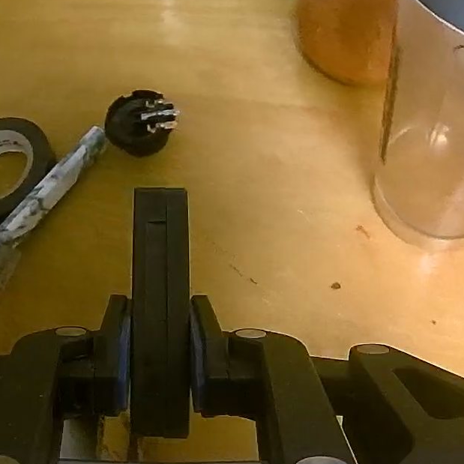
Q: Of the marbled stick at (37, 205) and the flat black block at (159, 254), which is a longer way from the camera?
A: The marbled stick.
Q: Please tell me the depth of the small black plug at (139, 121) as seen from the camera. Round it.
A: ~32 centimetres.
